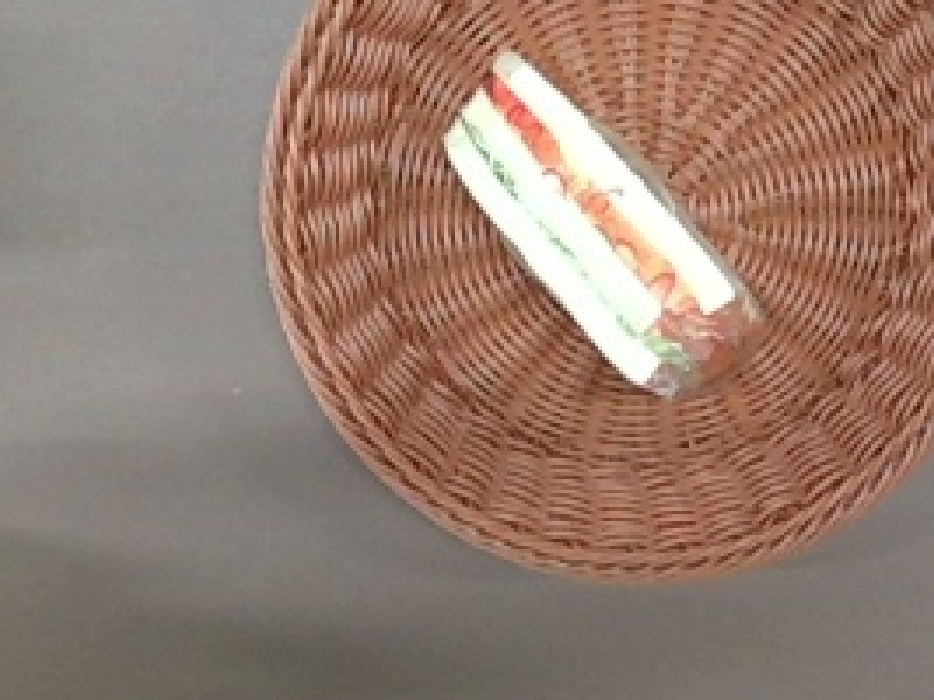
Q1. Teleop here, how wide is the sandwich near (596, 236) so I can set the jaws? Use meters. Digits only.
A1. 0.053

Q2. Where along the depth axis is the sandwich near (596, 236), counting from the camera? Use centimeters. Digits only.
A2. 47.7

